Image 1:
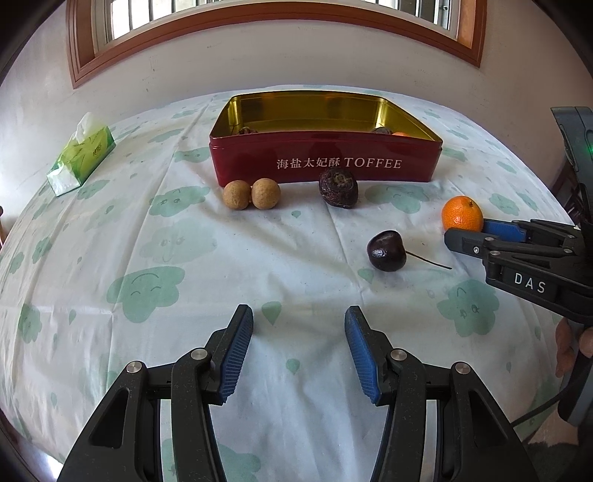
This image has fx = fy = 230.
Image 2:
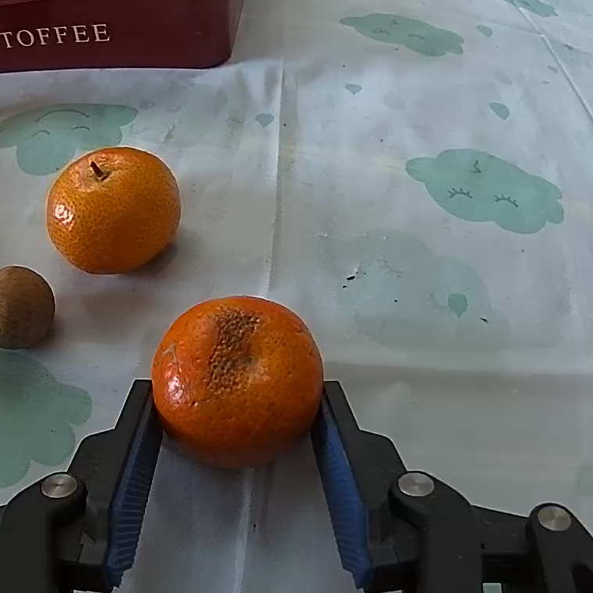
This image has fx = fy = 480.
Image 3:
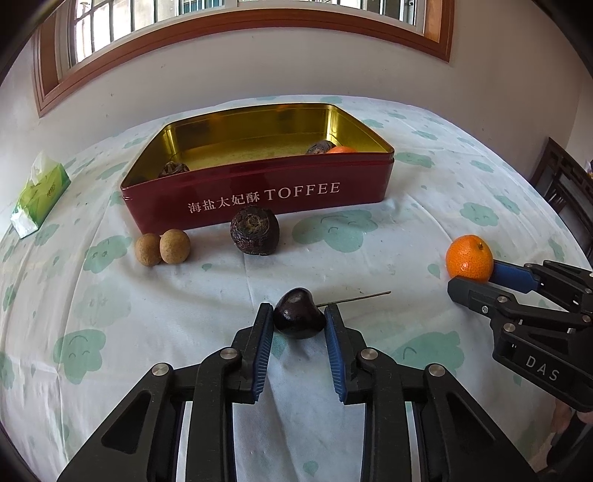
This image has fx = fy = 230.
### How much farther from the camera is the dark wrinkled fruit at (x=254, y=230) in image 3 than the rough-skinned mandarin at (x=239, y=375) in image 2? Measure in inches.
2

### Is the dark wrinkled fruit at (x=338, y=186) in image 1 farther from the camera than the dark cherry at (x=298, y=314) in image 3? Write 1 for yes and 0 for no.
1

